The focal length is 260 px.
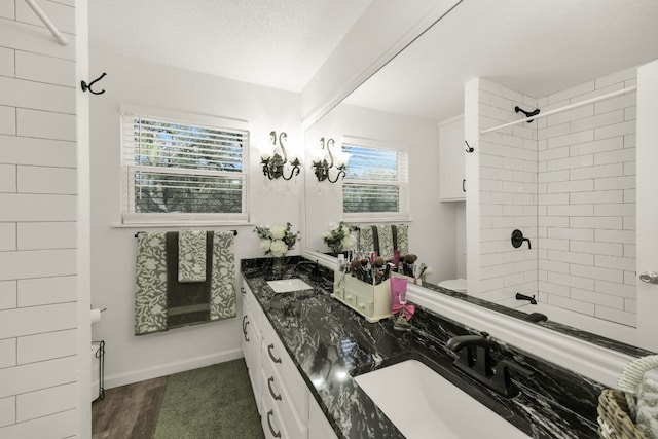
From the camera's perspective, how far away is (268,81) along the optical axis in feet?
7.70

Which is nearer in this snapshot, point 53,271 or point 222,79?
point 53,271

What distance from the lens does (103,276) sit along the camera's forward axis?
76.7 inches

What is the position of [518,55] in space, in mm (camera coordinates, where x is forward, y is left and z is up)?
(802, -588, 510)

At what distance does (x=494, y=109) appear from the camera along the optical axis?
869 mm

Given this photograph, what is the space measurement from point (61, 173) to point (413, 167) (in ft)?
4.86

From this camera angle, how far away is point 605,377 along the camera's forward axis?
61 centimetres

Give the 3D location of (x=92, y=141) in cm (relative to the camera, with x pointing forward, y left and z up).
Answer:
(188, 172, 57)

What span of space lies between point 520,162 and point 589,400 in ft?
2.08

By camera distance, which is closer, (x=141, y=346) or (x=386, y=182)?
(x=386, y=182)

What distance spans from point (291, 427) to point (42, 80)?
1.57 meters

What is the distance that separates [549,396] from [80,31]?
80.3 inches

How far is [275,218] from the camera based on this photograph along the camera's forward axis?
246 centimetres

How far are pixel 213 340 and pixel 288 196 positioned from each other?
1437mm

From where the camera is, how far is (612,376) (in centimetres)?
60

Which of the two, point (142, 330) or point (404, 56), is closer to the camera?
point (404, 56)

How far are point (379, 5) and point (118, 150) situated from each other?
205 cm

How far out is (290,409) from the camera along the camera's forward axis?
3.08 feet

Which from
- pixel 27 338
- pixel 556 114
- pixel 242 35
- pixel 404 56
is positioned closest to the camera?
pixel 556 114

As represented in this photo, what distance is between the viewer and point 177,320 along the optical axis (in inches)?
81.3

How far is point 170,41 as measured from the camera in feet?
5.98

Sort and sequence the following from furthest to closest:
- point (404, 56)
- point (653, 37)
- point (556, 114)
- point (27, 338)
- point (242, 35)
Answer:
point (242, 35), point (404, 56), point (27, 338), point (556, 114), point (653, 37)

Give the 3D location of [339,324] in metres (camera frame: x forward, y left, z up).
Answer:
(1.18, -0.05, -0.48)
